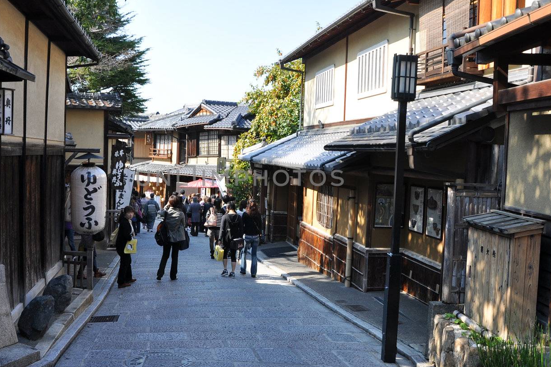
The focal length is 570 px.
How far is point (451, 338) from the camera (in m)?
6.953
